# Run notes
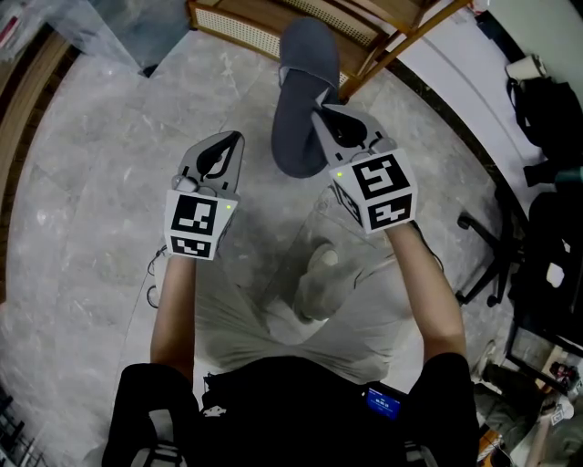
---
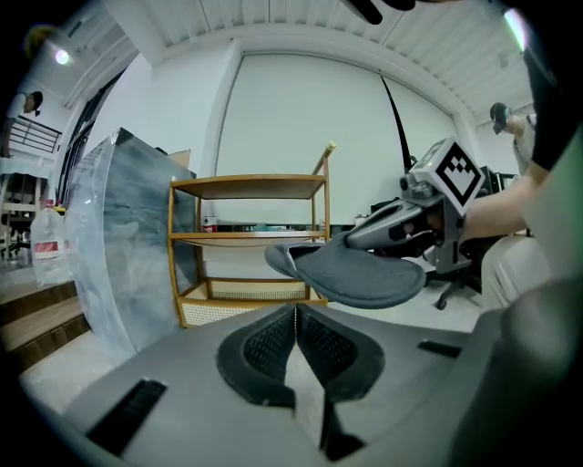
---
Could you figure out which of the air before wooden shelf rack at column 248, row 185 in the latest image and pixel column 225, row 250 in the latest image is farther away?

Pixel column 225, row 250 in the latest image.

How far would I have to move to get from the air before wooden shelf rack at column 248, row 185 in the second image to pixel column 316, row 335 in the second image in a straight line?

Approximately 22.6 inches.

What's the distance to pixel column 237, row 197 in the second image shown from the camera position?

Approximately 28.9 inches.

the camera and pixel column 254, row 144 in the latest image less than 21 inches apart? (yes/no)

No.

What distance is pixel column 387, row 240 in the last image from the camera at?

Approximately 5.8 inches.

